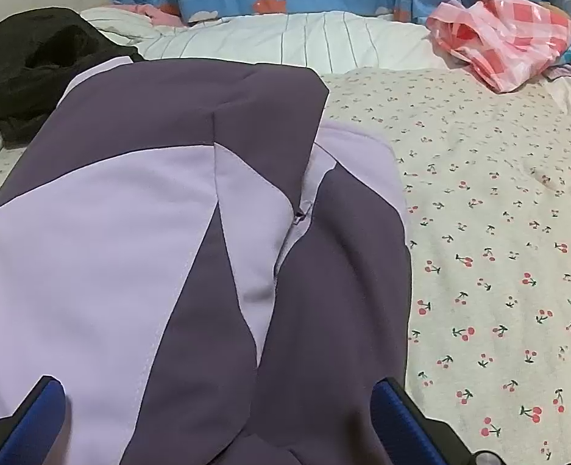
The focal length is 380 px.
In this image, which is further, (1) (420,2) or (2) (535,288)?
(1) (420,2)

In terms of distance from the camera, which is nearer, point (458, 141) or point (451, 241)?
point (451, 241)

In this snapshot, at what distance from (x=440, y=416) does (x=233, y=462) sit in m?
0.172

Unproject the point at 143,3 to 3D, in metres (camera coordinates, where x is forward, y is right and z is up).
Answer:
(1.097, -0.461, 0.849)

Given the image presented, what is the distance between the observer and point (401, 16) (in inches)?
40.19

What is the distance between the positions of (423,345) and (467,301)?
0.201 feet

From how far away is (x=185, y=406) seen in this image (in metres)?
0.106

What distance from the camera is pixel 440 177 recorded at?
43.0cm

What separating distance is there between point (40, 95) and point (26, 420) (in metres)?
0.742

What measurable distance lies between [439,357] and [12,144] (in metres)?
0.817

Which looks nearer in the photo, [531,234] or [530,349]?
[530,349]

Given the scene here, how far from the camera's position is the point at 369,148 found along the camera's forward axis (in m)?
0.353

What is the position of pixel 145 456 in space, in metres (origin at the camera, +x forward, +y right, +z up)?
(0.090, -0.039, -0.066)

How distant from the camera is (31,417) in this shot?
0.070m

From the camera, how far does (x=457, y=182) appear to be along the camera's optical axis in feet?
1.384

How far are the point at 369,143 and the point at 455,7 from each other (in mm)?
841

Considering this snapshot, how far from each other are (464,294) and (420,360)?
0.261ft

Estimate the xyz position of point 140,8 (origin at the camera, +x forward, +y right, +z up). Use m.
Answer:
(1.096, -0.470, 0.824)

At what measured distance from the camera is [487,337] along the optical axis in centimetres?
25.3

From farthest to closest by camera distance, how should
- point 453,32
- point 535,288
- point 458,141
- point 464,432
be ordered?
1. point 453,32
2. point 458,141
3. point 535,288
4. point 464,432

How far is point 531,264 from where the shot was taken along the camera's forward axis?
30.7 centimetres

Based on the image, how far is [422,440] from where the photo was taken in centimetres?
7.8

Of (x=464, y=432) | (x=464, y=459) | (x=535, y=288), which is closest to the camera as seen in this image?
(x=464, y=459)
